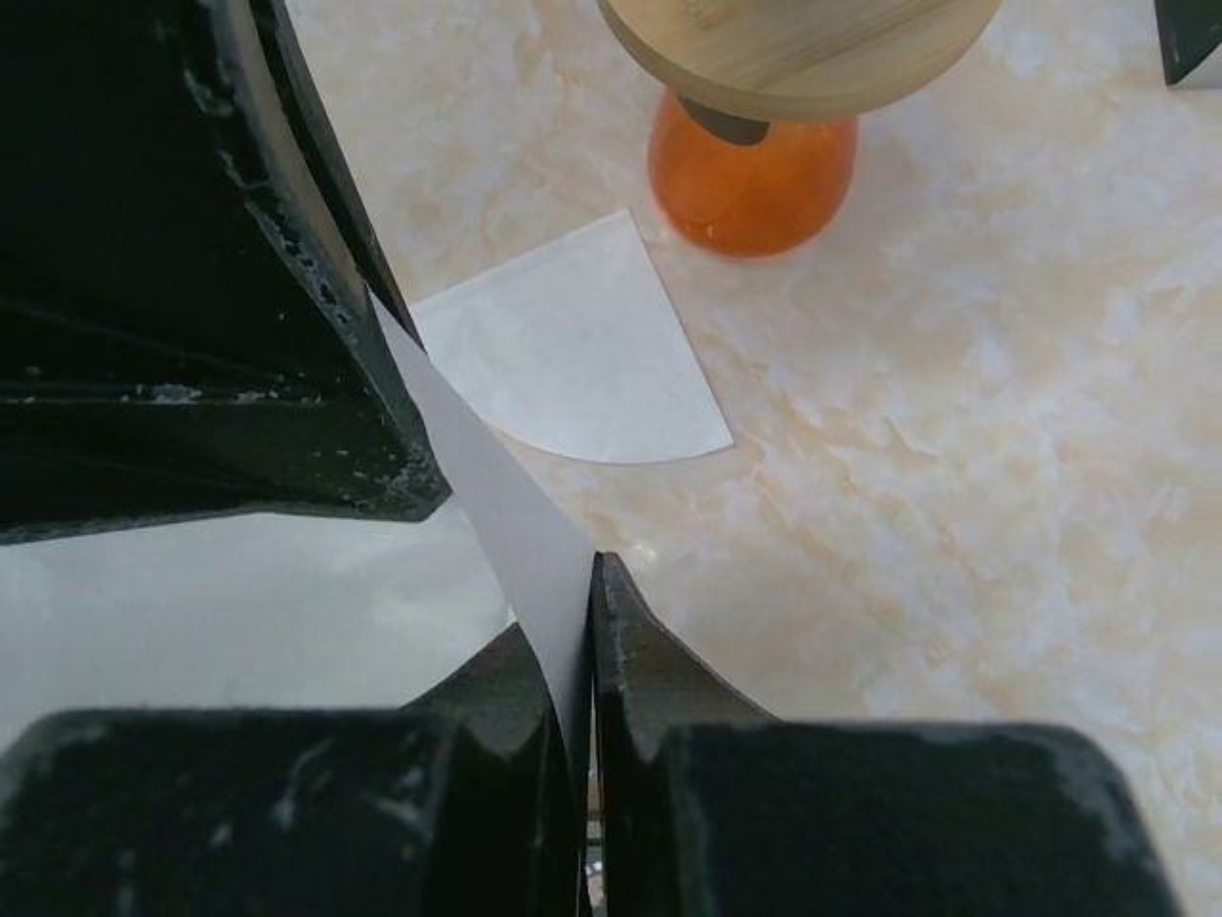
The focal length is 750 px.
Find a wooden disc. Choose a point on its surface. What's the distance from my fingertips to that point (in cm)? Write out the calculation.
Where the fingertips would meet: pixel (592, 566), depth ≈ 14.9 cm
Wooden disc: pixel (753, 58), depth ≈ 19.2 cm
Ahead = object depth - fingertip depth = 19.2 - 14.9 = 4.3 cm
Right of the fingertips ≈ 4.1 cm
Down from the fingertips ≈ -12.5 cm
Distance = sqrt(ahead^2 + right^2 + down^2) = sqrt(4.3^2 + 4.1^2 + (-12.5)^2) = 13.8 cm
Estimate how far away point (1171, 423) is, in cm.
30.7
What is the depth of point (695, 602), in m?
0.310
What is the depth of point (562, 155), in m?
0.347
